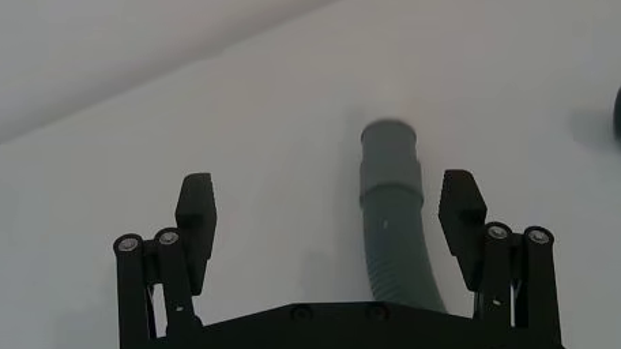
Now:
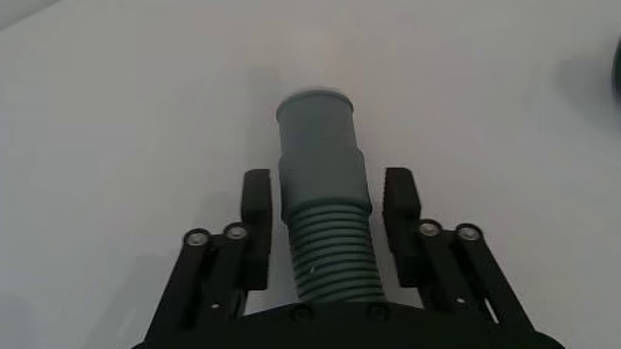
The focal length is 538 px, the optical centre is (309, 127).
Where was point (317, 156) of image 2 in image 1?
[384, 159]
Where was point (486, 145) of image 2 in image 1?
[510, 173]
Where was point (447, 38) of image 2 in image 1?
[488, 99]
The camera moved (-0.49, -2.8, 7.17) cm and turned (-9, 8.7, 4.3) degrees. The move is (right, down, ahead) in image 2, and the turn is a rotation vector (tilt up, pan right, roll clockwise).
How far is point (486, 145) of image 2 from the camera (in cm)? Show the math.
In image 1: (510, 173)
Lens distortion: small
Corrected for the turn = (510, 173) rotated by (9, -8.7, -4.3) degrees = (421, 76)
Shift in y = 76 - 145 = -69 px
Pixels from centre = 76 - 127 = -51 px
Depth = (focal length * move down - pixels from centre * move ahead) / shift = (538 * (-2.8) - (-51) * 7.17) / (-69) = (-1506.4 - (-365.67)) / (-69) = -1140.73 / (-69) = 16.5 cm
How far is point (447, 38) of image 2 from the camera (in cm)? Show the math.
In image 1: (488, 99)
Lens distortion: small
Corrected for the turn = (488, 99) rotated by (9, -8.7, -4.3) degrees = (398, 5)
Shift in x = 398 - 447 = -49 px
Pixels from centre = 398 - 309 = 89 px
Depth = (focal length * move right - pixels from centre * move ahead) / shift = (538 * (-0.49) - 89 * 7.17) / (-49) = (-263.62 - 638.13) / (-49) = -901.75 / (-49) = 18.4 cm
